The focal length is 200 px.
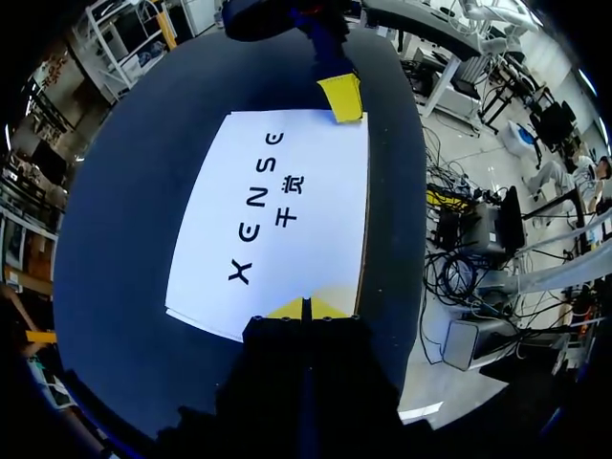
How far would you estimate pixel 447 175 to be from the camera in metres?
1.053

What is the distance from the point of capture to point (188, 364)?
0.141m

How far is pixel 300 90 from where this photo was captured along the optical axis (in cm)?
23.6

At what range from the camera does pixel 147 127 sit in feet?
0.761

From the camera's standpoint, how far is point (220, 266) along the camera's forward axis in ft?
0.414

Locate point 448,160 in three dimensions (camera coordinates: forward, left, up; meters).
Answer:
(1.108, -0.988, 0.450)

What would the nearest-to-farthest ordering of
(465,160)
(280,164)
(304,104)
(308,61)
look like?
(280,164)
(304,104)
(308,61)
(465,160)

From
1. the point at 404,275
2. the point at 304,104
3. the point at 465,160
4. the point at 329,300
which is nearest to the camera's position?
the point at 329,300

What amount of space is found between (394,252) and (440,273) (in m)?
0.840

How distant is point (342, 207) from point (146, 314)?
23.1 centimetres

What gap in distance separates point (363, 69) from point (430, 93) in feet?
4.771

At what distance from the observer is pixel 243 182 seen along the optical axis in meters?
0.137

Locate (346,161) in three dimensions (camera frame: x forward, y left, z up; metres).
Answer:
(0.143, -0.029, 0.047)

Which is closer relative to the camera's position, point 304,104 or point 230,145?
point 230,145

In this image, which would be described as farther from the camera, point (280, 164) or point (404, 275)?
point (404, 275)

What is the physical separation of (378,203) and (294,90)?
19.3 centimetres

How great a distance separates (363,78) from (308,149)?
21.7 cm

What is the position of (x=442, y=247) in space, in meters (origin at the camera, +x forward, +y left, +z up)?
(0.820, -0.654, -0.111)

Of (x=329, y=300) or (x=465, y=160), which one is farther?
(x=465, y=160)

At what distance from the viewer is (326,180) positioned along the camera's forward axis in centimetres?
13.9

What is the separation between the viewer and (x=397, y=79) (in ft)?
0.834

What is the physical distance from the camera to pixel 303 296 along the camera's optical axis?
0.112m

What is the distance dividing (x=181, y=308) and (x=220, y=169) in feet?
0.374
